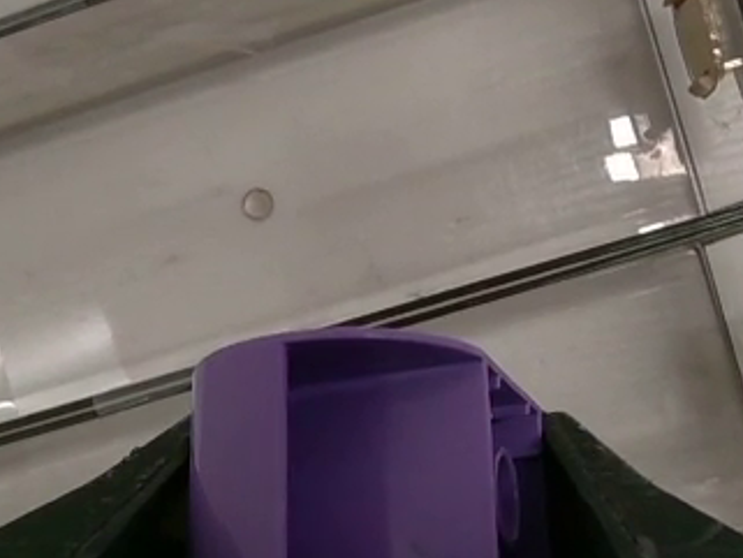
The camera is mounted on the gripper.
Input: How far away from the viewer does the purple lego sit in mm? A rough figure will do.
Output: Maybe 108 mm.
